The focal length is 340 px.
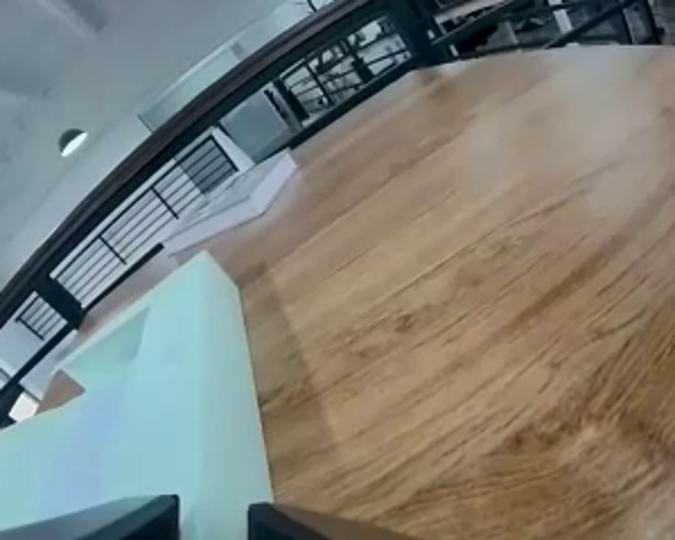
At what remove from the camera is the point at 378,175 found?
1.368ft

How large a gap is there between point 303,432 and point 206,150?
707.8 cm

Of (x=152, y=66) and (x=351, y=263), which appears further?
(x=152, y=66)

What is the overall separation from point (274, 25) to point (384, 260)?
25.616 feet

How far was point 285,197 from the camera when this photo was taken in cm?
53.1

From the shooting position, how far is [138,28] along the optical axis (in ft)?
15.909

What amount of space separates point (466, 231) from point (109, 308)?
27.21 inches

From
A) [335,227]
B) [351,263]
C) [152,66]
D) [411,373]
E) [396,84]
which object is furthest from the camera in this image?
[152,66]

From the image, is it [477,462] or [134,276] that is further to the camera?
[134,276]

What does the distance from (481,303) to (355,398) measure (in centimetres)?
8.6

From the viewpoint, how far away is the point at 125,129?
544.8 centimetres

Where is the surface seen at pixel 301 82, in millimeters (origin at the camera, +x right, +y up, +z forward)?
(-480, 3385, 6026)

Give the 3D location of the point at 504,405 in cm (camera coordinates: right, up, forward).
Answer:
(7.4, -5.4, 14.1)

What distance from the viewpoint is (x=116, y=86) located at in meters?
5.045

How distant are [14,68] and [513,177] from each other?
5.971m

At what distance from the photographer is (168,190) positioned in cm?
622.1

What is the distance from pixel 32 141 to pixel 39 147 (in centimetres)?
18.1

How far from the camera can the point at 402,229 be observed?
295 mm

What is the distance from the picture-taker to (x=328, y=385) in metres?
0.194

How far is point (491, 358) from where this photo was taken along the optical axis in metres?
0.164

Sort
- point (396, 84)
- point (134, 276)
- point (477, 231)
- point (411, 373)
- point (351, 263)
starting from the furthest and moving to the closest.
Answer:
1. point (396, 84)
2. point (134, 276)
3. point (351, 263)
4. point (477, 231)
5. point (411, 373)

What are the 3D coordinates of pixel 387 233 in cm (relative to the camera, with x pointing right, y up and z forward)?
(4.2, 3.0, 30.1)
